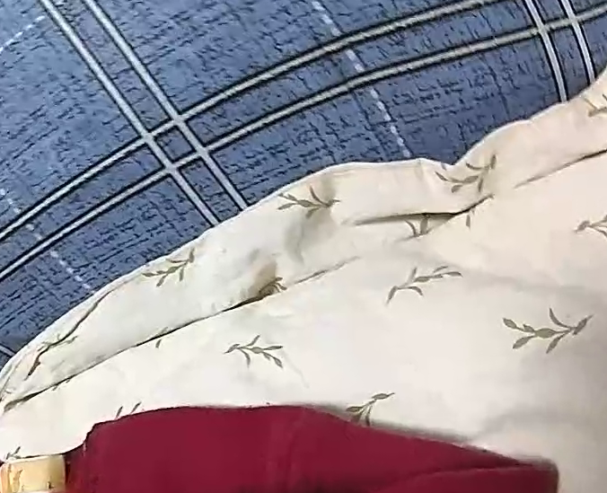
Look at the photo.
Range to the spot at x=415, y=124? 20 cm
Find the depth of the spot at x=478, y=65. 19 cm
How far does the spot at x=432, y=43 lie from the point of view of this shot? 19 cm
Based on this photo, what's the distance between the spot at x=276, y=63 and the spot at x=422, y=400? 13 cm
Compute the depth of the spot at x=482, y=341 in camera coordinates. 16 cm
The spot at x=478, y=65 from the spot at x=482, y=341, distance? 10 cm
